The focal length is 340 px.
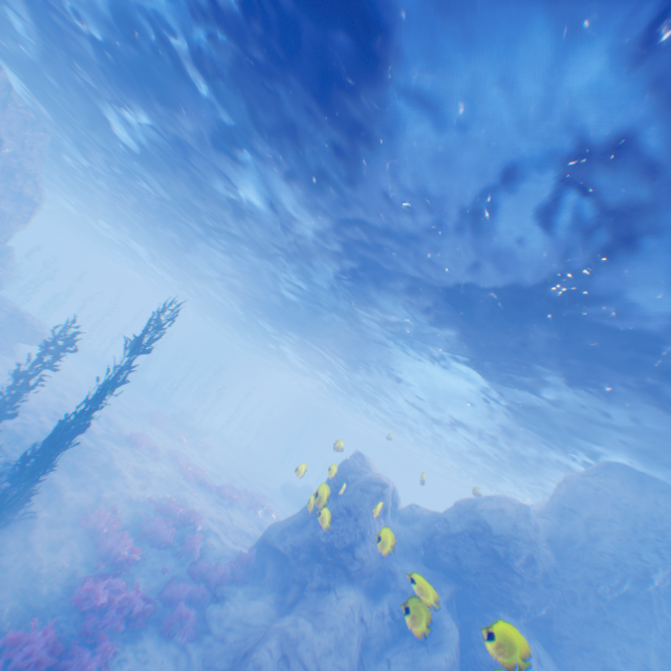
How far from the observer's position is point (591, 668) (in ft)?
39.9

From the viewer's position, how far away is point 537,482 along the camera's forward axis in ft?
85.5

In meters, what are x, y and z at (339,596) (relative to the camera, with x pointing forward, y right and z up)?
(11.27, 0.12, -8.75)

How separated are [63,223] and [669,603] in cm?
7280

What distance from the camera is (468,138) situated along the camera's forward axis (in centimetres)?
687

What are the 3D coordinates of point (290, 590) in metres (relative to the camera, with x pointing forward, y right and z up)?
(12.24, -1.63, -9.32)

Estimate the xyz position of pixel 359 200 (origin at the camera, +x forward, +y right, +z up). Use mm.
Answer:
(10242, 720, 4113)

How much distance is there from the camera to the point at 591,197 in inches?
256

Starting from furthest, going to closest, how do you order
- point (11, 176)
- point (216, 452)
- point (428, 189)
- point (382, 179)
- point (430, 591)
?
point (216, 452) → point (11, 176) → point (382, 179) → point (428, 189) → point (430, 591)

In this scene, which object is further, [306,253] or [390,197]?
[306,253]

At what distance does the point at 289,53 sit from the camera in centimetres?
746

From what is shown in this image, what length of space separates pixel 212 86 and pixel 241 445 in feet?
160

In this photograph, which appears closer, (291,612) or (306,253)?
(291,612)

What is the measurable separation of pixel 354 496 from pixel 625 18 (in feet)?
45.0

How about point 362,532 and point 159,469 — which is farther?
point 159,469

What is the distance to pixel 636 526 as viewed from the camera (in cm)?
1323

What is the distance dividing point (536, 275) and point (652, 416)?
7188mm

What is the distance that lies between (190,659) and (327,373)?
86.6 ft

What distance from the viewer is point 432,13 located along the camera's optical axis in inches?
216

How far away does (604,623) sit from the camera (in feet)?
41.3

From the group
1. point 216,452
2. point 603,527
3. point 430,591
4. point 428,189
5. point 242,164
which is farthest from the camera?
point 216,452

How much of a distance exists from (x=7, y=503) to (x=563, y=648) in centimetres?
1899

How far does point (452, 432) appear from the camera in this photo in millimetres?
27500
